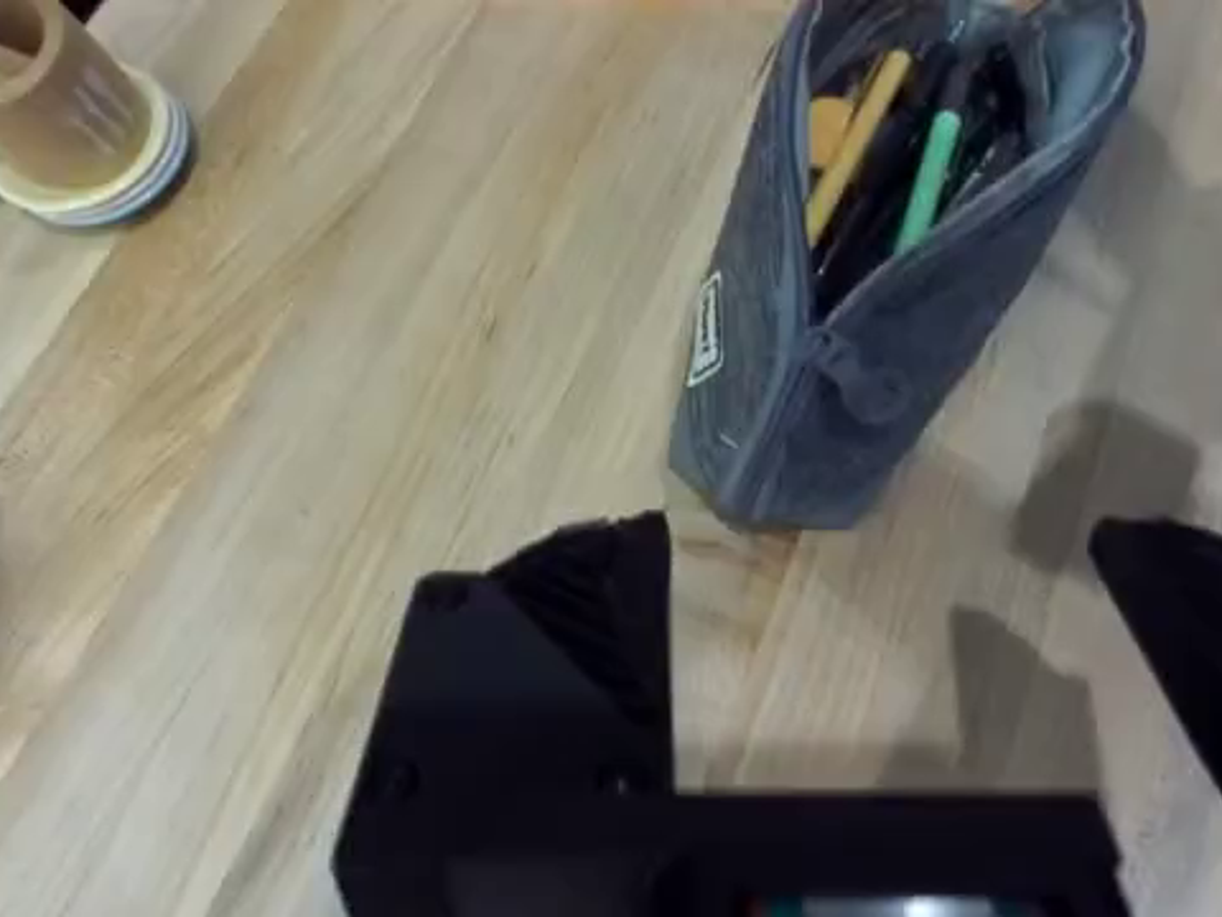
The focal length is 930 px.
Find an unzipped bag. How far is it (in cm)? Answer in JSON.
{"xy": [887, 304], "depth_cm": 28.1}
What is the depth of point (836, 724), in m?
0.319
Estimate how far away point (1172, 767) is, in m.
0.308
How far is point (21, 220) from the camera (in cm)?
40.9
